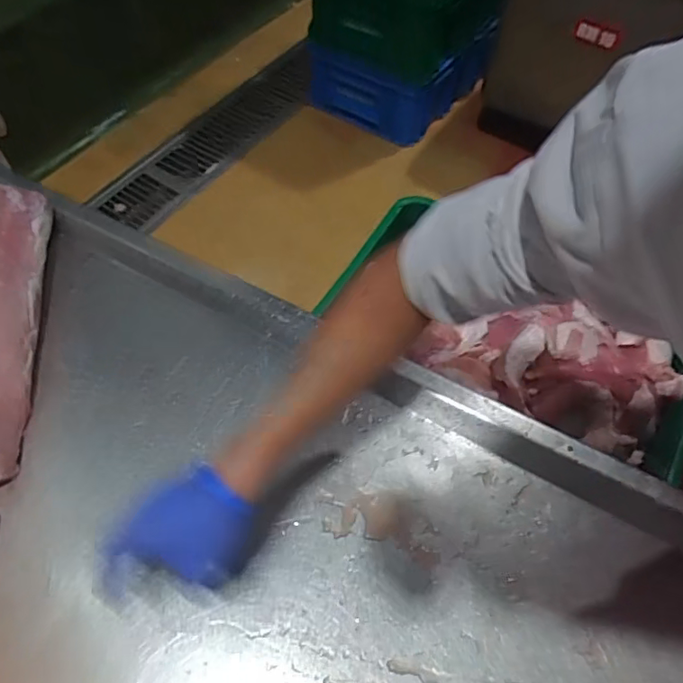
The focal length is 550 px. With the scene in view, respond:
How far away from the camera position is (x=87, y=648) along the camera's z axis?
0.491 m

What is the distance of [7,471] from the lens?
57.3cm

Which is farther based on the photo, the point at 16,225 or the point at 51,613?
the point at 16,225

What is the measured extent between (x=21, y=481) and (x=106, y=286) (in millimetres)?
280

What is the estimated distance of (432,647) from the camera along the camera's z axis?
50.1cm

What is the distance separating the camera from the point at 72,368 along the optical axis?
0.657 meters

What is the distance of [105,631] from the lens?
49.8 centimetres

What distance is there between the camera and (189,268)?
732 millimetres

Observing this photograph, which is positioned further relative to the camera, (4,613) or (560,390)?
(560,390)

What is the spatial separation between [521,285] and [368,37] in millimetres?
2104

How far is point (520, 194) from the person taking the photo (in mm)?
342

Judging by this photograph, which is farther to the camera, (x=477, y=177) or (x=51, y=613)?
(x=477, y=177)

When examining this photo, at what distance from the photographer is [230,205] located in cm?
201.8

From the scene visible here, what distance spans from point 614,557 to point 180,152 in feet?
6.939

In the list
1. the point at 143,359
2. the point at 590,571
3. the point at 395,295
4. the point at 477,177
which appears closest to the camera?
the point at 395,295

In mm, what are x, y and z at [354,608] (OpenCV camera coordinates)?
(13, 263, 519)

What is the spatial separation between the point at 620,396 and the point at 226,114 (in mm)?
2061

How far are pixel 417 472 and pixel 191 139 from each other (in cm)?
201.6

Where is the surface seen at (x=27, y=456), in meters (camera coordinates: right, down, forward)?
(-0.360, 0.132, 0.600)

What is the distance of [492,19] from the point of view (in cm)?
246.5

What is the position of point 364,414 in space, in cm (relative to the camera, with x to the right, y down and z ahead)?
(2.6, 8.6, 63.1)

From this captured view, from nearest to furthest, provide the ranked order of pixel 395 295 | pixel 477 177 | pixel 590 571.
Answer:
pixel 395 295
pixel 590 571
pixel 477 177

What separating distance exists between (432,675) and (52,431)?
48.8 cm
